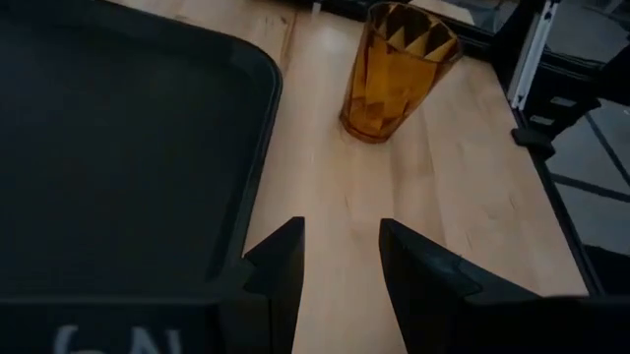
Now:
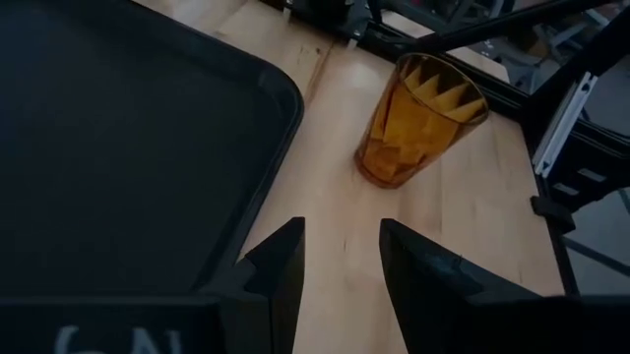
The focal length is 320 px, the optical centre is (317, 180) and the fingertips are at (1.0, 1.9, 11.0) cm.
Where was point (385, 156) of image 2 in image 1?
[370, 113]
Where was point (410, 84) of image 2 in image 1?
[383, 34]
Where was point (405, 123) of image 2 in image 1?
[384, 75]
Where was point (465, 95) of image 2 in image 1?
[432, 42]
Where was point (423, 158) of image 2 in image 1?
[407, 107]
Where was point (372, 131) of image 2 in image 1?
[353, 91]
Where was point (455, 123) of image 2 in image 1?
[433, 64]
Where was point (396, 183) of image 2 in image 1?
[384, 136]
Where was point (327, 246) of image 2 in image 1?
[329, 206]
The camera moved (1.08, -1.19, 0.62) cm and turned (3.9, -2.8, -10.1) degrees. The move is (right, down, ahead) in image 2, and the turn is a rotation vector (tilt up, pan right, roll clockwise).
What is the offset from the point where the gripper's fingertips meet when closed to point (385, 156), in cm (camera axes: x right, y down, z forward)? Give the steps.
Match in image 1: (370, 113)
Lens distortion: small
With the camera's turn undone = (370, 113) rotated by (-3.9, 2.8, 10.1) degrees = (395, 146)
Parallax in x = 395 - 385 = 10 px
Pixels from centre = 395 - 317 = 78 px
Depth = (focal length * move right - pixels from centre * move ahead) / parallax = (320 * 1.08 - 78 * 0.62) / 10 = (345.6 - 48.36) / 10 = 297.24 / 10 = 29.7 cm
Right of the camera = (x - centre x) * depth / focal length = (385 - 317) * 29.7 / 320 = 6.3 cm
Down from the camera = (y - centre y) * depth / focal length = (156 - 180) * 29.7 / 320 = -2.2 cm
Offset = (right, down, depth) - fingertips = (6.3, -2.2, 29.7) - (1.0, 1.9, 11.0) = (5.3, -4.1, 18.7) cm
Would closing now pinch that exact spot? no
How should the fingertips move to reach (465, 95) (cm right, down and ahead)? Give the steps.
Match in image 1: (432, 42)
Lens distortion: small, but the shift is too small to rely on once the turn is undone
Estimated depth ≈ 29.1 cm
Right of the camera ≈ 13.6 cm
Down from the camera ≈ -7.8 cm
Offset = (right, down, depth) - fingertips = (13.6, -7.8, 29.1) - (1.0, 1.9, 11.0) = (12.6, -9.7, 18.1) cm
Would closing now pinch that exact spot? no
